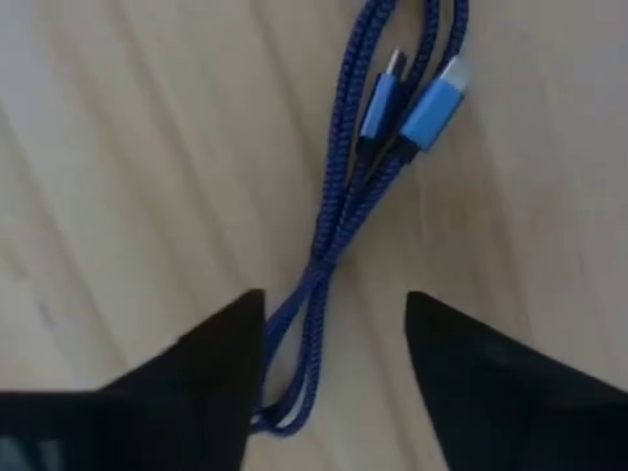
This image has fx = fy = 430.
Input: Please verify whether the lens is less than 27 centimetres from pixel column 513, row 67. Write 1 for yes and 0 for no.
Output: 1
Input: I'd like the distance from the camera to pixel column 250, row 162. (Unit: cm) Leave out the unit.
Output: 12.9
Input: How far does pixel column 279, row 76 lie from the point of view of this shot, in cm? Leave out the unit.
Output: 12.2
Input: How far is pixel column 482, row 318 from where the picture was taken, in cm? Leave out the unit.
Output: 13.1
